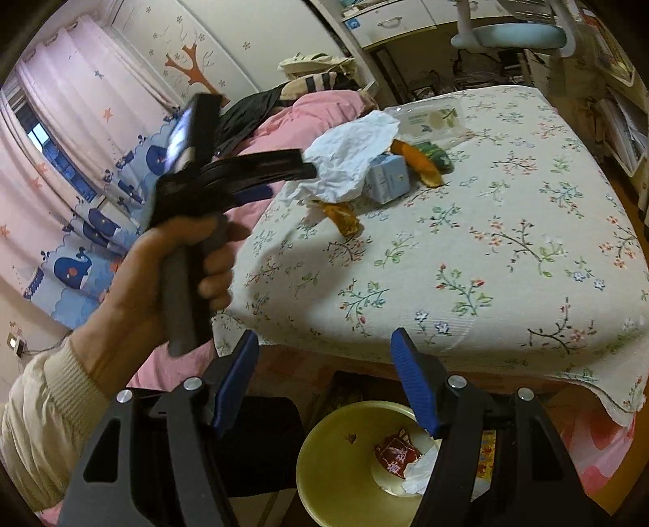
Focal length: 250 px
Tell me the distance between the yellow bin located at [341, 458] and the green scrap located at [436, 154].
It comes to 496 mm.
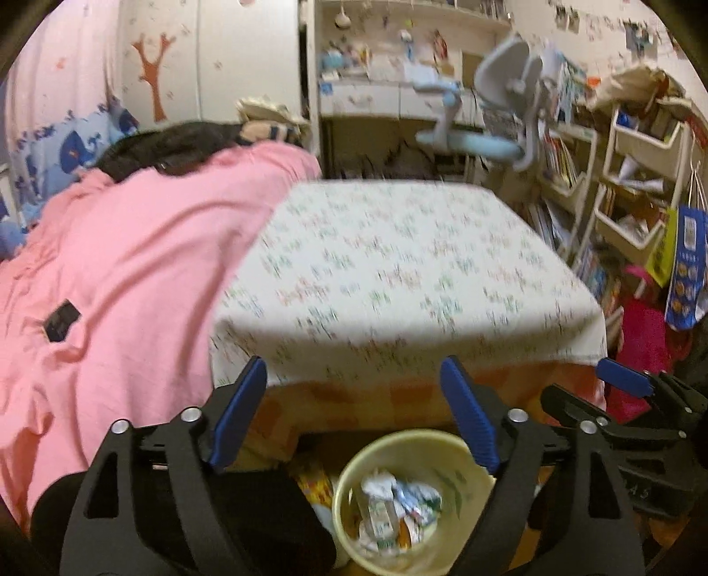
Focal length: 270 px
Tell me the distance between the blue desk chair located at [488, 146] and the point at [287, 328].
It comes to 877 mm.
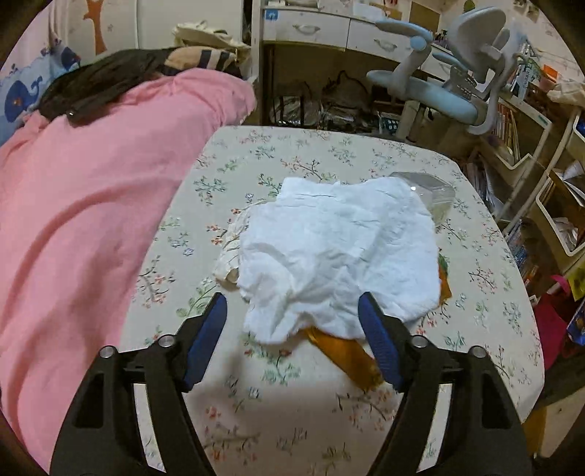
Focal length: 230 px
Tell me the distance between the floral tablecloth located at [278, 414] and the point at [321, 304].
It comes to 87 mm.
